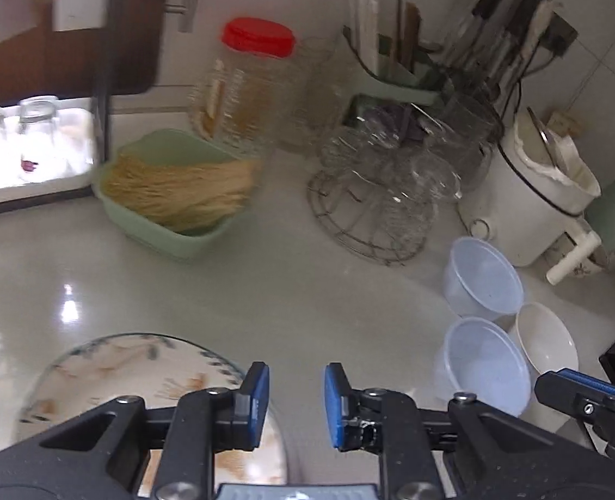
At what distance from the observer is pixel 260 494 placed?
5.8 cm

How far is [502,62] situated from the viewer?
582 mm

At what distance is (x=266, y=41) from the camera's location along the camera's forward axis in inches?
17.02

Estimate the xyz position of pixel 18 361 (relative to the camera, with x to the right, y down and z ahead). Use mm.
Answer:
(-239, 88, 267)

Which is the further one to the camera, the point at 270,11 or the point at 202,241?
the point at 270,11

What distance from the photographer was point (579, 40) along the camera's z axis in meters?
0.739

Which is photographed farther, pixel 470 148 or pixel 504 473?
pixel 470 148

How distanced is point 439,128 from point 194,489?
1.695 feet

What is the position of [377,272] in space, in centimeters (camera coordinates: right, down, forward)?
(8.1, 2.6, 47.2)

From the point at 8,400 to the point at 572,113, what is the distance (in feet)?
4.271

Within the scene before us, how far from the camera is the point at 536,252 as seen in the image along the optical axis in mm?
565

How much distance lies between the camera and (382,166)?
0.447 meters

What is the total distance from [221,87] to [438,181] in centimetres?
24.7

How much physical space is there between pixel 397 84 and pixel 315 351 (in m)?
0.379

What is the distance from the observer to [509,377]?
39.6 cm

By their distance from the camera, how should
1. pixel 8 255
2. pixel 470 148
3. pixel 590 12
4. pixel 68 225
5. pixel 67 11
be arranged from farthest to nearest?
1. pixel 590 12
2. pixel 470 148
3. pixel 68 225
4. pixel 8 255
5. pixel 67 11

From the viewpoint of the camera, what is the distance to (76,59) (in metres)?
0.347

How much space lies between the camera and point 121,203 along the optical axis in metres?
0.353

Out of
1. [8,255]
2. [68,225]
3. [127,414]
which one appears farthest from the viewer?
[68,225]

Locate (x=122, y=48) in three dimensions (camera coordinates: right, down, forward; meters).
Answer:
(-0.197, -0.222, 0.372)

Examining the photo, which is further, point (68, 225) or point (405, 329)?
point (405, 329)

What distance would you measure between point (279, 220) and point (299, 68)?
19.7 centimetres

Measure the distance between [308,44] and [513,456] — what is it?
53.2cm
